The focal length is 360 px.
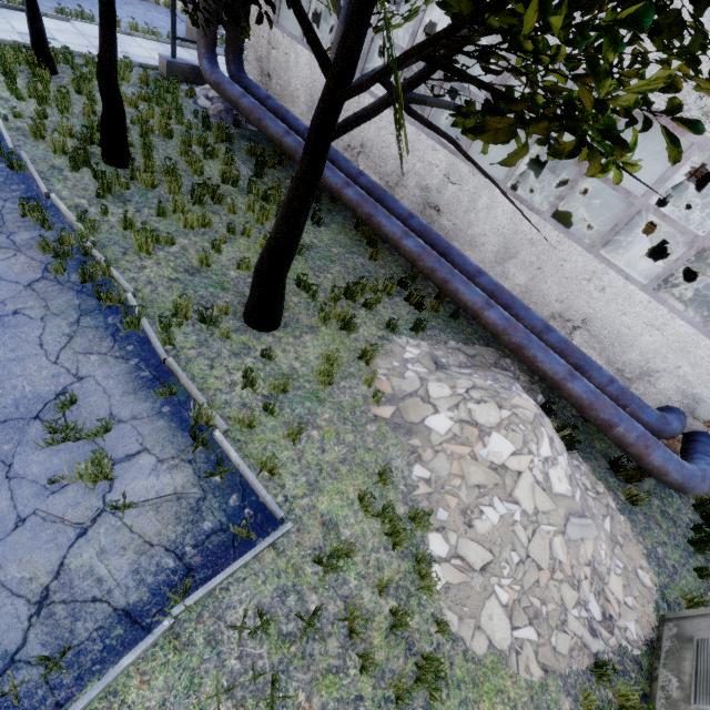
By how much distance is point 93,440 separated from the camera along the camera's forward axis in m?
4.47

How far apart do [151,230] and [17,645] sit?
6284 millimetres

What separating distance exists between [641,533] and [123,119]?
13.6 metres

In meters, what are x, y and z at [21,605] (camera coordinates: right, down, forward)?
(-3.17, 2.38, 3.37)

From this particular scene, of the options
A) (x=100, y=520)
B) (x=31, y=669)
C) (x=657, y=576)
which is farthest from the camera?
(x=657, y=576)

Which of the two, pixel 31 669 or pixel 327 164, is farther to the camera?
pixel 327 164

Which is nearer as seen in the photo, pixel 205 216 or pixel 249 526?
pixel 249 526

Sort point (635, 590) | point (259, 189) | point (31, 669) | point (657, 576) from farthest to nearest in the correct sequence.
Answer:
point (259, 189) > point (657, 576) > point (635, 590) > point (31, 669)

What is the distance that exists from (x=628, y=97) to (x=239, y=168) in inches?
395

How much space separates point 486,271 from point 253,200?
6361 millimetres

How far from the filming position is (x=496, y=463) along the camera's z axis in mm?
5660

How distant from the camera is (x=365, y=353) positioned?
6.90 m

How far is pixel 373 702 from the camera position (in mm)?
3838

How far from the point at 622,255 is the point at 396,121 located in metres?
8.41

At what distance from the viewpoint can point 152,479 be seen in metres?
4.40

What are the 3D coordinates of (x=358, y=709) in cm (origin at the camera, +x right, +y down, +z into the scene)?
(4, 376, 376)

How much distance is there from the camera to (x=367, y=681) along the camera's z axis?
12.9 feet

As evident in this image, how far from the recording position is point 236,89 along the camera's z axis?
10664 mm

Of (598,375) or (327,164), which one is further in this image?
(327,164)

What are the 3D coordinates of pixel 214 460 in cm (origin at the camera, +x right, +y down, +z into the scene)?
(-191, 145, 484)

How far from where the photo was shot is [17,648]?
320cm

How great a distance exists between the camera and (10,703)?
2.99 m

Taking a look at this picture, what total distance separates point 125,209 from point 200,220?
145cm
